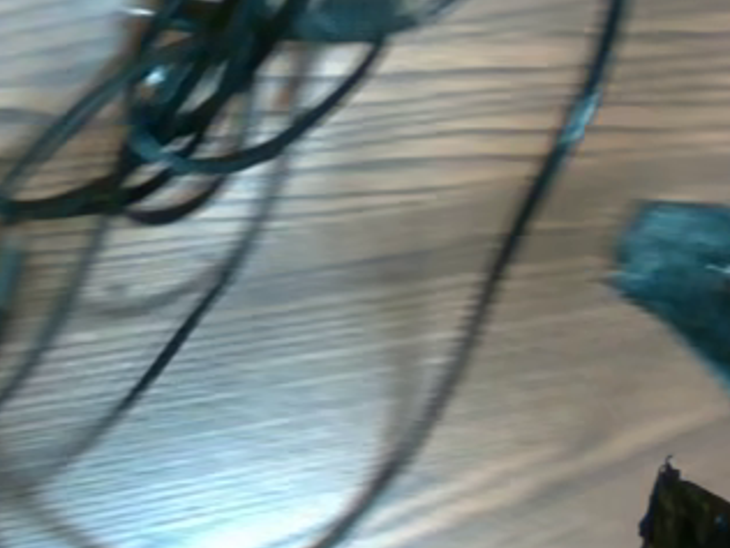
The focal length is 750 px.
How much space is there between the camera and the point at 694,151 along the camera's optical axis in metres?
0.310

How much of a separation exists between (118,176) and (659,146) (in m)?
0.207

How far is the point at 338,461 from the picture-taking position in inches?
11.37

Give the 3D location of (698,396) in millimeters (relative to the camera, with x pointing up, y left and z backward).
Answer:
(-52, -141, -336)

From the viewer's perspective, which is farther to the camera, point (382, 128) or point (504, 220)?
point (504, 220)

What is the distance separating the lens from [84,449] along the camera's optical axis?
0.257 m

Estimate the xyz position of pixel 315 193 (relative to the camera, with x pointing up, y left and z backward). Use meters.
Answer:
(0.029, 0.018, -0.264)

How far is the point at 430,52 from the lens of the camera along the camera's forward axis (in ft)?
0.876

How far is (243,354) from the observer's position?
0.880 feet

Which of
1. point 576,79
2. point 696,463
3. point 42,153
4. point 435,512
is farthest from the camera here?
point 696,463

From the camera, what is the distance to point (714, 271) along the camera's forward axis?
0.162 meters

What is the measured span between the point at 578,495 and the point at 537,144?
14.9 centimetres

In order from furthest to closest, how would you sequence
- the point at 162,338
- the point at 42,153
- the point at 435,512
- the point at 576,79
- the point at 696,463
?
1. the point at 696,463
2. the point at 435,512
3. the point at 576,79
4. the point at 162,338
5. the point at 42,153

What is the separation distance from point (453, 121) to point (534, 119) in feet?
0.107

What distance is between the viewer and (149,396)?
0.260 m

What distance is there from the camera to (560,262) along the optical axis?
30.1 cm

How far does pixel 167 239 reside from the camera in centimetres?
25.1

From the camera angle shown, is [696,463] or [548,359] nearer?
[548,359]

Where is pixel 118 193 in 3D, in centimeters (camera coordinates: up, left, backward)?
(2.7, 8.2, -24.3)

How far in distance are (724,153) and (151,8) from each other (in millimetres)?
230

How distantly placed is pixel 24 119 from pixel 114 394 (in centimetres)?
9.8

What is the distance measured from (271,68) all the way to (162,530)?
171mm

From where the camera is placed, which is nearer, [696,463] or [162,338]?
[162,338]
